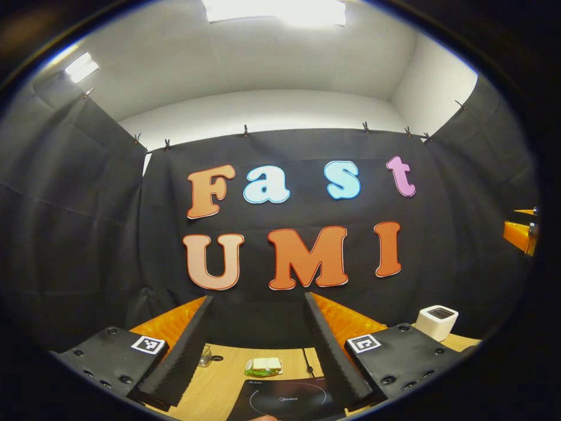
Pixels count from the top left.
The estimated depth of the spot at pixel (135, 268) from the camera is 0.690 metres.
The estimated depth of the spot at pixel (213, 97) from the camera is 2.120 metres.
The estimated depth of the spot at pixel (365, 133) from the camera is 0.999 metres.
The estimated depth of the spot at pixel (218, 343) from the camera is 0.687 metres.
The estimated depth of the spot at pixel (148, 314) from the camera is 0.623 metres.
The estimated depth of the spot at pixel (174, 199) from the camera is 0.923 metres.
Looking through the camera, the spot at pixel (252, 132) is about 1.096 metres away.
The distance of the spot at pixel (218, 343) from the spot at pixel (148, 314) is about 0.403 metres.
